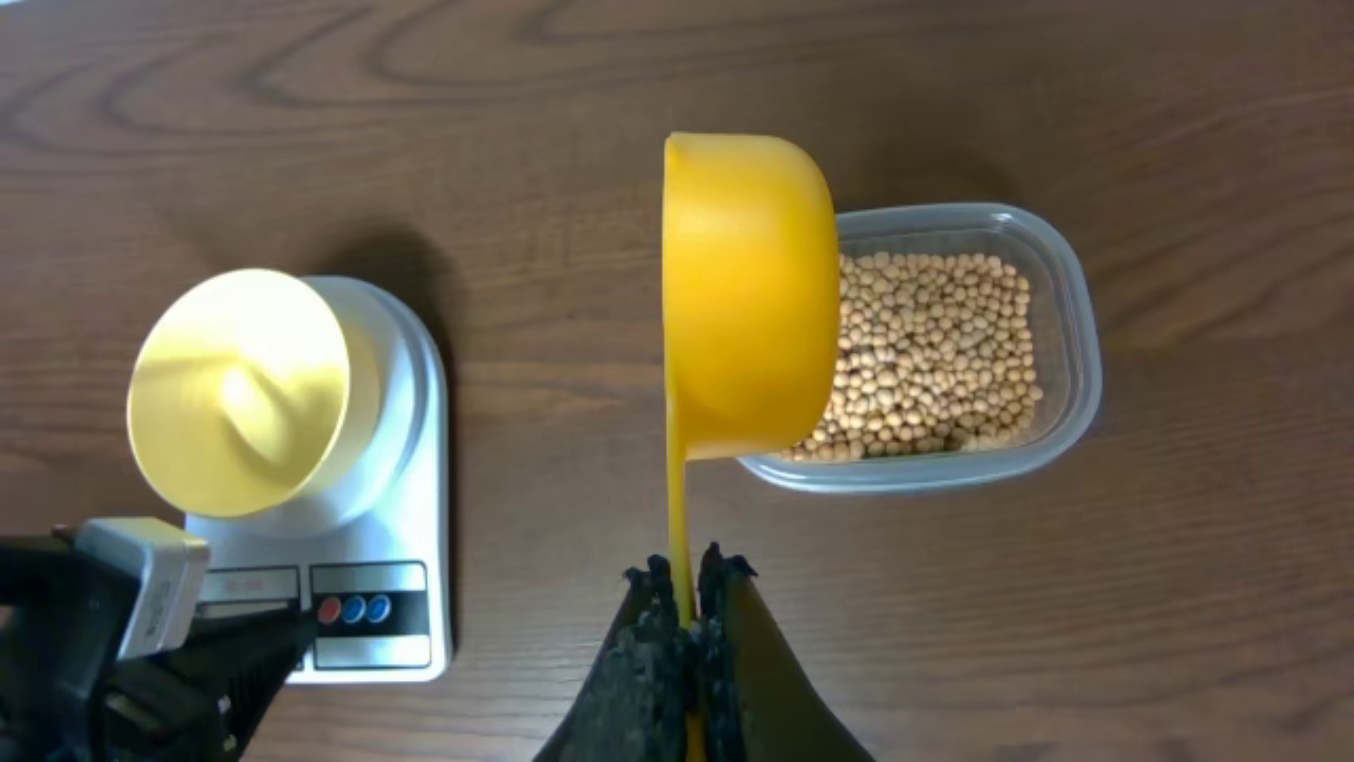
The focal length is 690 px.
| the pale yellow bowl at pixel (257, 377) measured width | 12.1 cm. |
